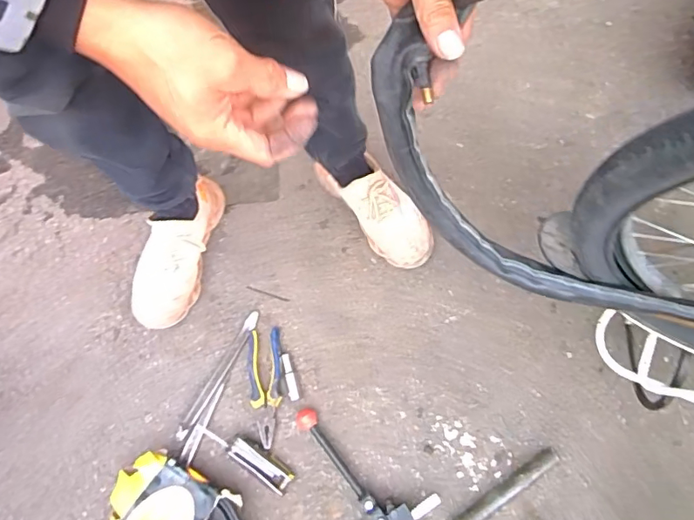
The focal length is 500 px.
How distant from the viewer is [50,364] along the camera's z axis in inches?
34.28

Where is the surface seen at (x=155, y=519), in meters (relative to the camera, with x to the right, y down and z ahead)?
(-0.269, 0.366, 0.715)

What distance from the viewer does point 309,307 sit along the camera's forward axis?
890 mm

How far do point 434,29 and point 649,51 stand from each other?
102.2 cm

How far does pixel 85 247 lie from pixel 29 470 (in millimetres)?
384

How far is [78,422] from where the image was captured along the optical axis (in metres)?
0.831

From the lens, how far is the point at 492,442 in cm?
79.5

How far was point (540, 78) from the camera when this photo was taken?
3.435 ft

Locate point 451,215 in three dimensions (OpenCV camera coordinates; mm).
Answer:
(102, -44, 484)

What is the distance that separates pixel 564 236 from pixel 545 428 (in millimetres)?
392

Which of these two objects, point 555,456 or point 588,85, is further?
point 588,85

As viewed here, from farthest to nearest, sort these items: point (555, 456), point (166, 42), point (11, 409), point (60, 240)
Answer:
point (60, 240) > point (11, 409) > point (555, 456) > point (166, 42)

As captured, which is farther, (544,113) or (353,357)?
(544,113)

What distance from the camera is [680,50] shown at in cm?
106.4

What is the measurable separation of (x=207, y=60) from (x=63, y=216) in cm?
80.8

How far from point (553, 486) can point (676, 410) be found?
0.793ft

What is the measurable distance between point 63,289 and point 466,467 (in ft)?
2.518

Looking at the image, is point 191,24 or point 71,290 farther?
point 71,290

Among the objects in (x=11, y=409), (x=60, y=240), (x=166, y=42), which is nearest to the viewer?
(x=166, y=42)

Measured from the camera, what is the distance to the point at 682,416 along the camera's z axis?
0.792 m

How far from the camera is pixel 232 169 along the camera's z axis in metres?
0.988

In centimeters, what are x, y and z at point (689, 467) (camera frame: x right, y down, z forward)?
(53.2, 32.2, 76.7)

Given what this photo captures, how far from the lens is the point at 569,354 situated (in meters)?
0.840
